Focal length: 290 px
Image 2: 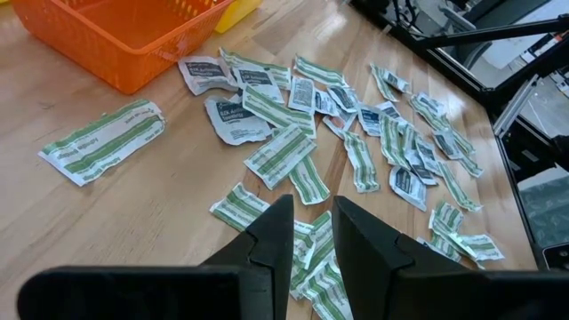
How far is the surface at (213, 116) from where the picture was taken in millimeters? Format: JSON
{"estimate_mm": 265}
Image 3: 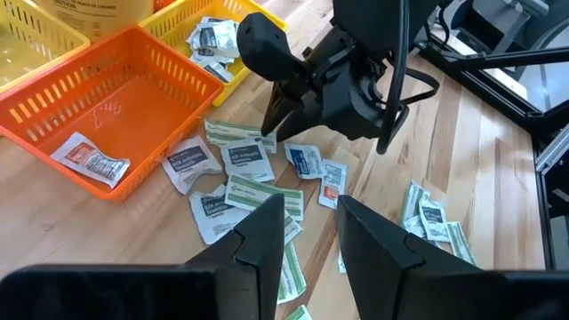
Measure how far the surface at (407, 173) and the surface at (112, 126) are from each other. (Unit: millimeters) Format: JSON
{"estimate_mm": 373}
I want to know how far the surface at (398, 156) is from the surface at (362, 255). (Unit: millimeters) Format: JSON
{"estimate_mm": 373}
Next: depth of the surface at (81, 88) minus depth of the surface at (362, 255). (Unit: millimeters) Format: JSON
{"estimate_mm": 183}
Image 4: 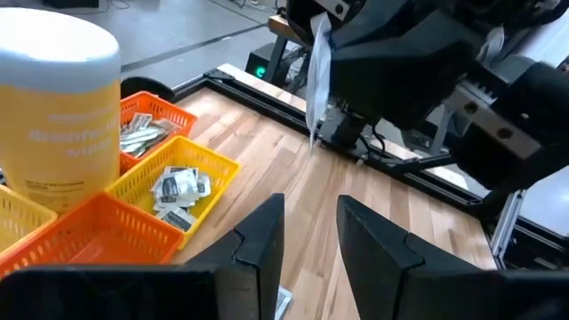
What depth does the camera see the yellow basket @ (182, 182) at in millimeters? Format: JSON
{"estimate_mm": 405}
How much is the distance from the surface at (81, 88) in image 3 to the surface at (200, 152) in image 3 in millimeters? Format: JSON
{"estimate_mm": 122}
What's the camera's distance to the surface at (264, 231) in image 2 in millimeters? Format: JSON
{"estimate_mm": 75}
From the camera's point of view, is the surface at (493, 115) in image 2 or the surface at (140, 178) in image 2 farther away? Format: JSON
{"estimate": "surface at (493, 115) in image 2"}
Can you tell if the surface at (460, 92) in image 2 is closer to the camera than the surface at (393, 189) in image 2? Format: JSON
{"estimate": false}
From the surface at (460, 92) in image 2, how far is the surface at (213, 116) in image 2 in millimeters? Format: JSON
{"estimate_mm": 655}
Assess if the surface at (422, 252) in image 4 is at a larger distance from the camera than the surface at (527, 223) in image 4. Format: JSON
{"estimate": false}
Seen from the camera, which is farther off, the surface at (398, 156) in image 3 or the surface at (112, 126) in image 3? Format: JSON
{"estimate": "surface at (398, 156) in image 3"}
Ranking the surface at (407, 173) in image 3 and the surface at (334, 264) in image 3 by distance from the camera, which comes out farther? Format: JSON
{"estimate": "surface at (407, 173) in image 3"}
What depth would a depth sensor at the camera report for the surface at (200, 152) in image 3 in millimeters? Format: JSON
{"estimate_mm": 307}
